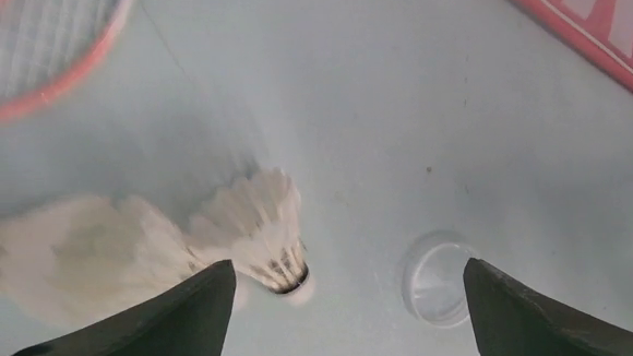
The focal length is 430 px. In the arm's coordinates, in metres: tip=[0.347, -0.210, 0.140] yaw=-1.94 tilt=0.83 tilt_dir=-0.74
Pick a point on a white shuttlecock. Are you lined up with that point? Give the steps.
White shuttlecock: at (83, 258)
Going straight down, the gripper lands at: (293, 225)
Offset right in the picture ≈ -0.101 m
Offset up in the picture ≈ -0.011 m
Picture right, in the arm's axes = (cos(yaw), sin(yaw)) = (cos(-1.94), sin(-1.94)) = (-0.361, -0.933)
Picture up, in the arm's axes = (-sin(yaw), cos(yaw)) = (0.933, -0.361)
Move = offset right * picture right + offset up * picture up = -0.101 * (-0.361, -0.933) + (-0.011) * (0.933, -0.361) = (0.026, 0.098) m
Goal = tip + move = (0.347, -0.210) + (0.026, 0.098) = (0.373, -0.112) m
Length of the move = sqrt(0.026^2 + 0.098^2) = 0.101 m
Lined up (within 0.02 m)? 0.101 >= 0.02, so no
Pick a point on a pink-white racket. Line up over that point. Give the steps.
Pink-white racket: at (63, 15)
Going straight down, the gripper lands at: (293, 225)
Offset right in the picture ≈ -0.105 m
Offset up in the picture ≈ 0.108 m
Picture right, in the arm's axes = (cos(yaw), sin(yaw)) = (cos(-1.94), sin(-1.94)) = (-0.361, -0.933)
Picture up, in the arm's axes = (-sin(yaw), cos(yaw)) = (0.933, -0.361)
Move = offset right * picture right + offset up * picture up = -0.105 * (-0.361, -0.933) + 0.108 * (0.933, -0.361) = (0.139, 0.059) m
Goal = tip + move = (0.347, -0.210) + (0.139, 0.059) = (0.486, -0.151) m
Length of the move = sqrt(0.139^2 + 0.059^2) = 0.151 m
Lined up already (within 0.02 m)? 0.151 >= 0.02, so no
